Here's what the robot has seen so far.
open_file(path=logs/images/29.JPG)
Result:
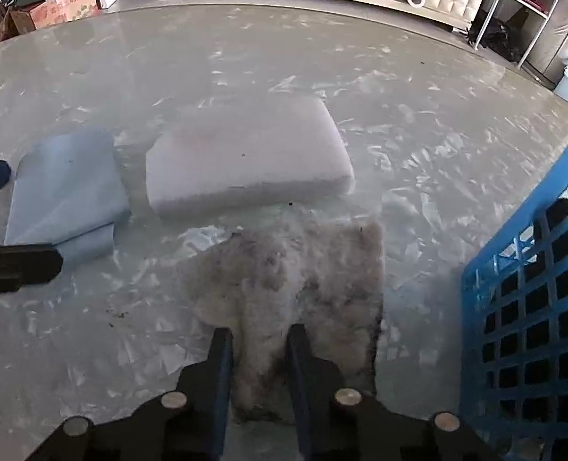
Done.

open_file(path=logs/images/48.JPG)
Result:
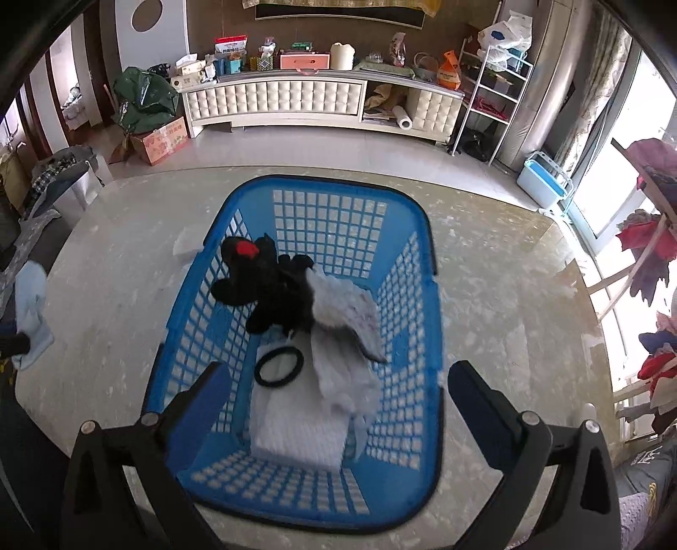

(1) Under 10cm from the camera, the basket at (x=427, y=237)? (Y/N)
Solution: N.
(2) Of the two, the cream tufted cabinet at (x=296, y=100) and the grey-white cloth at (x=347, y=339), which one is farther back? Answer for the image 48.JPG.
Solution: The cream tufted cabinet sits farther back.
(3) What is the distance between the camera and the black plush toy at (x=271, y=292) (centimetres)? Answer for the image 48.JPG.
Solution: The camera is 20cm from the black plush toy at (x=271, y=292).
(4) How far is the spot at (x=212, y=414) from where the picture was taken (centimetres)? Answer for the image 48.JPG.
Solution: Looks like 8cm.
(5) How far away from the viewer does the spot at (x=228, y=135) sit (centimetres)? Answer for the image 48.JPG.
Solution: Its depth is about 131cm.
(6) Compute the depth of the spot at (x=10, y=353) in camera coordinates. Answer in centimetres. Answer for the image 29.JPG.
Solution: Depth: 11cm.
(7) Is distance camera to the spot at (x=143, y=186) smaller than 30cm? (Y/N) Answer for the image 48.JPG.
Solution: N.
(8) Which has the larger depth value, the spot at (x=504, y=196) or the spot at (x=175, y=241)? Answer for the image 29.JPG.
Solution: the spot at (x=504, y=196)
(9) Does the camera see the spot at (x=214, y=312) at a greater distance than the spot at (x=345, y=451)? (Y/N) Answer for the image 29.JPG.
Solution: Y.
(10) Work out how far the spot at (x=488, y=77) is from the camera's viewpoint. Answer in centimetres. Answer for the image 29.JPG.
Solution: About 25cm.
